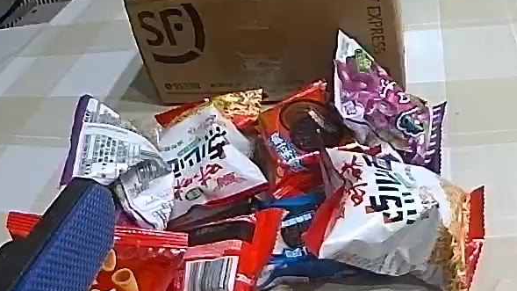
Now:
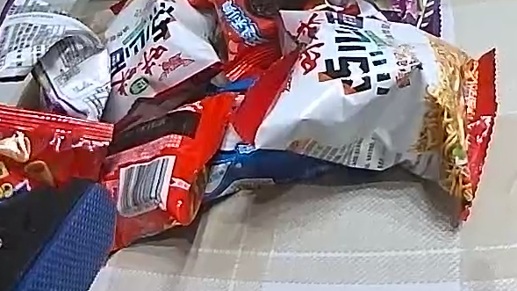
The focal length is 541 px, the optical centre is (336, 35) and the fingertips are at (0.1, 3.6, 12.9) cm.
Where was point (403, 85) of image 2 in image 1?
[424, 218]
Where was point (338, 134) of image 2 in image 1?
[373, 250]
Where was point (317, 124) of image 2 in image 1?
[362, 243]
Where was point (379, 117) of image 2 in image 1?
[403, 239]
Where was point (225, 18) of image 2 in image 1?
[273, 147]
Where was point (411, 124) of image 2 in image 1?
[426, 245]
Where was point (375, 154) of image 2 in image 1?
[395, 264]
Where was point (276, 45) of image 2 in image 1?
[315, 173]
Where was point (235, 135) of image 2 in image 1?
[282, 243]
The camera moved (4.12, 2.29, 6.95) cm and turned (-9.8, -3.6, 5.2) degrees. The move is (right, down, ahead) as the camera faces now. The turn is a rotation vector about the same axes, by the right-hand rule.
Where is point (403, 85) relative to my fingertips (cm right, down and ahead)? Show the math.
In image 1: (424, 218)
Lens distortion: too large to triangulate
Estimated depth: about 18.9 cm
Right of the camera = (x - centre x) * depth / focal length = (403 - 336) * 18.9 / 541 = 2.3 cm
Down from the camera = (y - centre y) * depth / focal length = (85 - 35) * 18.9 / 541 = 1.7 cm
From the fingertips = (right, down, depth) - fingertips = (2.3, 1.7, 18.9) - (0.1, 3.6, 12.9) = (2.2, -1.9, 6.0) cm
Between the fingers? no
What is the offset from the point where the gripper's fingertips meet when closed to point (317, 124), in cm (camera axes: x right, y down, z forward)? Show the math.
In image 1: (362, 243)
Lens distortion: large, but it has little effect on this depth
Corrected for the turn = (362, 243) rotated by (9.8, 3.6, -5.2) degrees = (408, 139)
Disparity in x = 408 - 317 = 91 px
Pixels from centre = 408 - 336 = 72 px
Depth = (focal length * move right - pixels from centre * move ahead) / disparity = (541 * 4.12 - 72 * 6.95) / 91 = (2228.92 - 500.4) / 91 = 1728.52 / 91 = 19.0 cm
Right of the camera = (x - centre x) * depth / focal length = (317 - 336) * 19.0 / 541 = -0.7 cm
Down from the camera = (y - centre y) * depth / focal length = (124 - 35) * 19.0 / 541 = 3.1 cm
From the fingertips = (right, down, depth) - fingertips = (-0.7, 3.1, 19.0) - (0.1, 3.6, 12.9) = (-0.8, -0.5, 6.1) cm
Between the fingers? no
